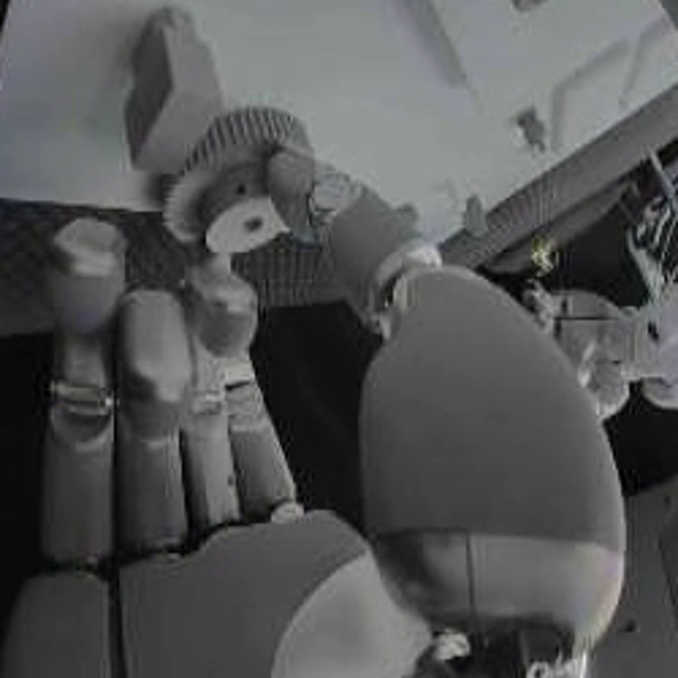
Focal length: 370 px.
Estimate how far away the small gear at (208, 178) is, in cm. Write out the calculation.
Real span ≈ 5.2 cm
Edge pixels: (164, 216), (286, 113)
Span in the image = √((286 - 164)² + (216 - 113)²) = 160 px
Distance = focal length × real span / span in the image = 370 × 5.2 / 160 = 12.0 cm
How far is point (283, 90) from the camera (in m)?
0.110
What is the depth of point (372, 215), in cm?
9.2
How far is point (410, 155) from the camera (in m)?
0.184
